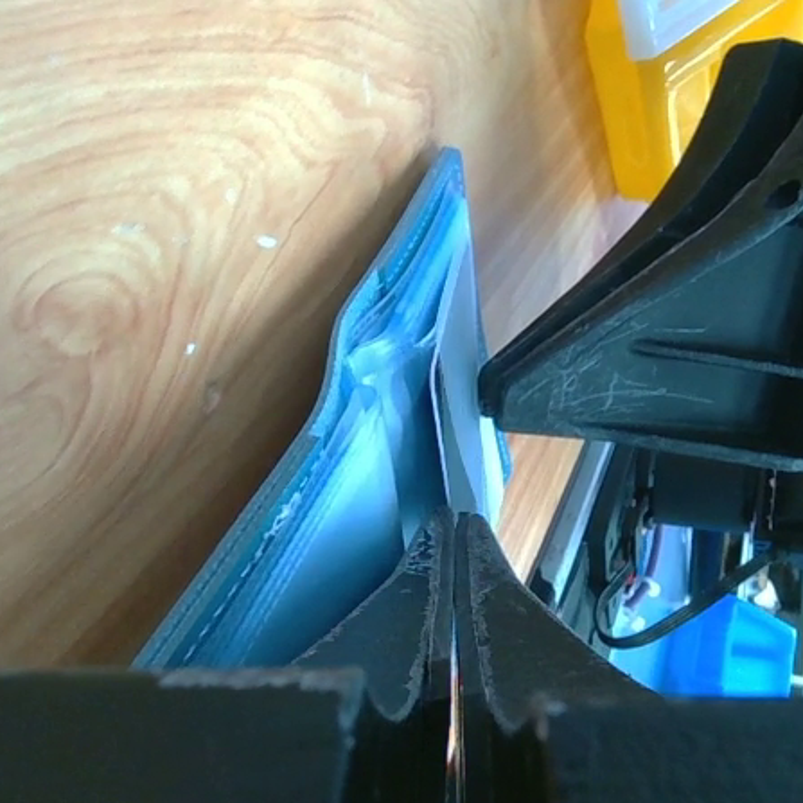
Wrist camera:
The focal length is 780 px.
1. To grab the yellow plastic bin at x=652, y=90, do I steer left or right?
Right.
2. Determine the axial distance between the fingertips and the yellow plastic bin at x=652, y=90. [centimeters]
About 18.2 centimeters.
